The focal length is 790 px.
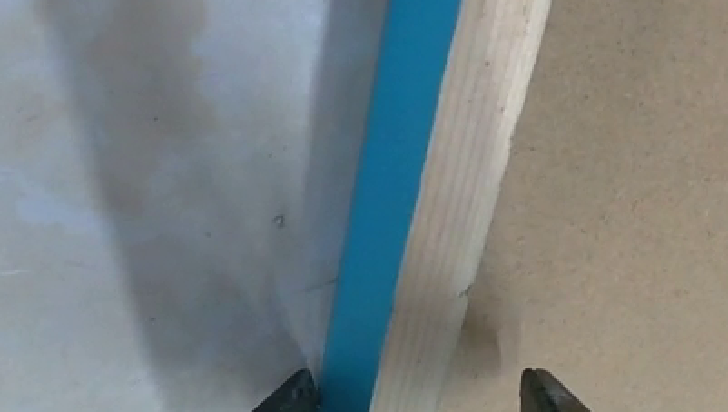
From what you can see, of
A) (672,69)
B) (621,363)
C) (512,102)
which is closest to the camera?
(512,102)

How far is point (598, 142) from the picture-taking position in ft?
0.453

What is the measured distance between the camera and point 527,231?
0.141 meters

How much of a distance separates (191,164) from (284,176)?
0.049 feet

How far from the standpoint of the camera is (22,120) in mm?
109

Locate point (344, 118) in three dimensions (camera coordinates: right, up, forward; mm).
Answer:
(-3, 13, 126)

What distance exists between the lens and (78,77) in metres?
0.109

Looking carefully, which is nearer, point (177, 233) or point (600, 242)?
point (177, 233)

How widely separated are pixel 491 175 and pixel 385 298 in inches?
1.00

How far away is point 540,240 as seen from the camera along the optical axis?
14.3cm

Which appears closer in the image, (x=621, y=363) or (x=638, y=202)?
(x=638, y=202)

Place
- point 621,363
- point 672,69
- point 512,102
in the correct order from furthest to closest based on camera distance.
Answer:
point 621,363 → point 672,69 → point 512,102

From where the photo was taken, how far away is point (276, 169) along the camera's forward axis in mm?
126

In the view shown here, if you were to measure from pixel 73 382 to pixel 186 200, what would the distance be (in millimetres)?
37

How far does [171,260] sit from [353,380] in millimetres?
37

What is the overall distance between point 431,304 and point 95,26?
62mm

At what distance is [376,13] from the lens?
0.395ft

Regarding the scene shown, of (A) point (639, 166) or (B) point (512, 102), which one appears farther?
(A) point (639, 166)

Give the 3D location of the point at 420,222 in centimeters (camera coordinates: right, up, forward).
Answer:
(0.8, -0.3, 11.6)

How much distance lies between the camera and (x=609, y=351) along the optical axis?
0.166 m

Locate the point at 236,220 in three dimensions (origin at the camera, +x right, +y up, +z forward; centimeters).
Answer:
(-2.0, -0.3, 12.7)

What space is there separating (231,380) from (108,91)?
5.7 cm

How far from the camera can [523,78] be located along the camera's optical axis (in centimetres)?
11.1
